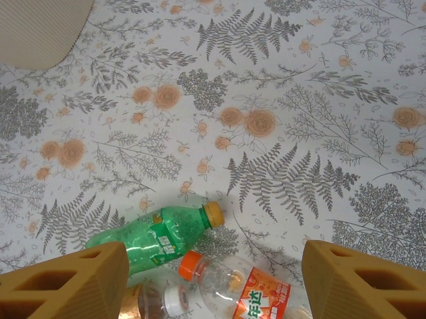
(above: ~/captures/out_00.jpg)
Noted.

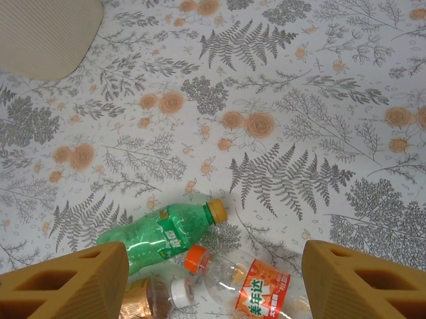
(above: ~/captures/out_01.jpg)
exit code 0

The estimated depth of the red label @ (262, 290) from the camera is 10.1 in.
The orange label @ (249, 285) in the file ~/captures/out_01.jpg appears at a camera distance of 10.3 in.
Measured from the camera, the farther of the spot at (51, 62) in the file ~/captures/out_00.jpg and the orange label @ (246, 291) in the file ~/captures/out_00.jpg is the spot at (51, 62) in the file ~/captures/out_00.jpg.
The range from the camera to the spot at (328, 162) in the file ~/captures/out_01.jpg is 13.3 in.
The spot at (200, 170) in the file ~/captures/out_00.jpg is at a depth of 13.9 in.
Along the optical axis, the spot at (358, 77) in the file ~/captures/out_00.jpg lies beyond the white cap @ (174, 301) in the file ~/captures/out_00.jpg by 2.5 in.
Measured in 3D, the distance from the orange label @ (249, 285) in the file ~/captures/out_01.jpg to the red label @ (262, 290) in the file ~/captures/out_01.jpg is 0.5 in.
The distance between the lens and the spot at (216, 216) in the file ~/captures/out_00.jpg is 11.9 in.
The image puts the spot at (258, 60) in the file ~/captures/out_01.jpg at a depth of 16.0 in.
